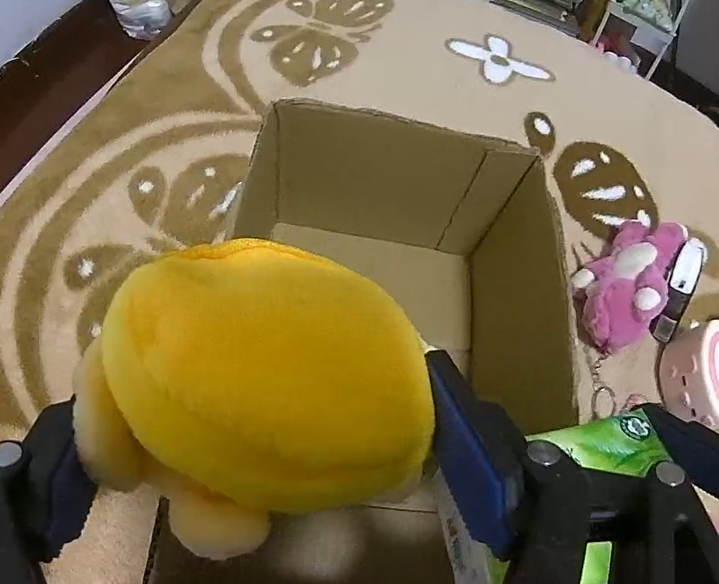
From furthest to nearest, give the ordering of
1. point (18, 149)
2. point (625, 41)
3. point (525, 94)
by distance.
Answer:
1. point (625, 41)
2. point (18, 149)
3. point (525, 94)

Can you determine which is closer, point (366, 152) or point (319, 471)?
point (319, 471)

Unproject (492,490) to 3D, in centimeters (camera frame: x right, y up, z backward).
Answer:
(2.5, -3.6, -7.8)

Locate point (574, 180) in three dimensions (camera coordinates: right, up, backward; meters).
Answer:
(0.189, 0.089, -0.371)

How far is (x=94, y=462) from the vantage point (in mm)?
75

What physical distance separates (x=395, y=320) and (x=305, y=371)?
2.8 cm

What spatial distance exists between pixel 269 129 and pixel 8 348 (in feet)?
0.734

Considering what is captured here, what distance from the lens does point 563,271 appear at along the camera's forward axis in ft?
0.648

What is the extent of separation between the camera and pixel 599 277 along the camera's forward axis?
0.307 metres

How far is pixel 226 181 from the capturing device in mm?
329

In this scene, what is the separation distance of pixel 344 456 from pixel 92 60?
127.4 cm

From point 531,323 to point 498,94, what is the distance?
0.269 meters

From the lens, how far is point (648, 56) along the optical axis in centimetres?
112.0

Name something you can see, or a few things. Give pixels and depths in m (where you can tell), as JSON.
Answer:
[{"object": "pink swirl toy", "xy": [707, 370]}, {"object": "open cardboard box", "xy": [519, 286], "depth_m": 0.238}, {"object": "yellow plush toy", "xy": [273, 370], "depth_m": 0.087}, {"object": "pack", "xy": [600, 443], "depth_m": 0.127}, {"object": "patterned beige rug", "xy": [435, 40], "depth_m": 0.430}, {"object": "pink plush", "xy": [627, 286], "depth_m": 0.281}]

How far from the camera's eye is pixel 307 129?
0.225 metres

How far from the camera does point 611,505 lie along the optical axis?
73 mm

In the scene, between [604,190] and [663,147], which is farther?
[663,147]

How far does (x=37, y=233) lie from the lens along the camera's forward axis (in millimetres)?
286
